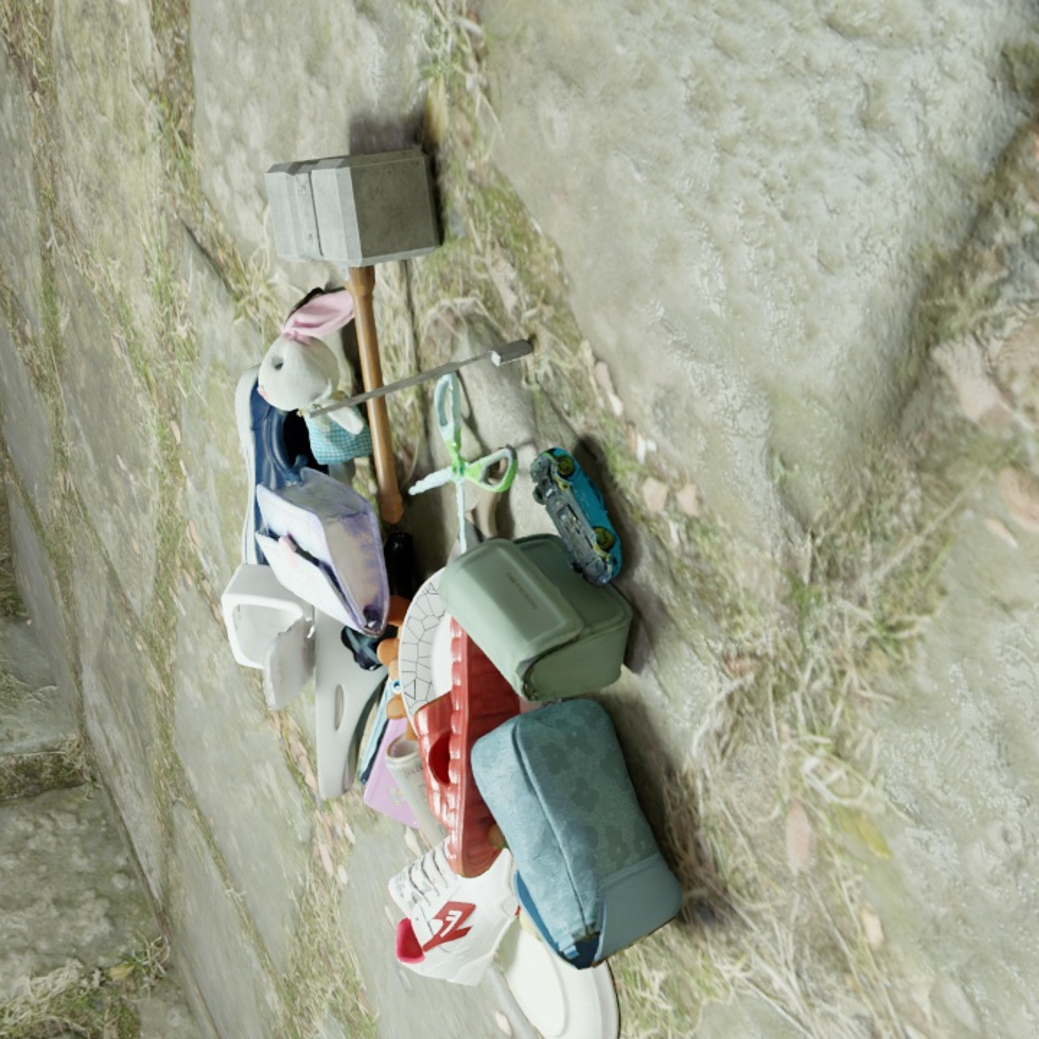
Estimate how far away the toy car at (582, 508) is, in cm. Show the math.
Opposite edges: (540, 452), (616, 578)
Real size parallel to the image plane ≈ 10.6 cm
Size in pixels = √((616 − 540)² + (578 − 452)²) = 147 px
Focal length ≈ 1320 px
Depth = focal length × real size ÷ size in pixels = 1320 × 10.6 ÷ 147 = 95.2 cm
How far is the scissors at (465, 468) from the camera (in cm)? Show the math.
Opposite edges: (454, 372), (461, 554)
Real size parallel to the image plane ≈ 14.9 cm
Size in pixels = √((461 − 454)² + (554 − 372)²) = 182 px
Depth = focal length × real size ÷ size in pixels = 1320 × 14.9 ÷ 182 = 108.1 cm
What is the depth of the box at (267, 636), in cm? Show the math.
Opposite edges: (233, 574), (307, 682)
Real size parallel to the image plane ≈ 13.3 cm
Size in pixels = √((307 − 233)² + (682 − 574)²) = 131 px
Depth = focal length × real size ÷ size in pixels = 1320 × 13.3 ÷ 131 = 134.0 cm
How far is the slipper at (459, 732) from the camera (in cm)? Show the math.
Opposite edges: (479, 649), (452, 868)
Real size parallel to the image plane ≈ 17.7 cm
Size in pixels = √((479 − 452)² + (868 − 649)²) = 221 px
Depth = focal length × real size ÷ size in pixels = 1320 × 17.7 ÷ 221 = 105.7 cm
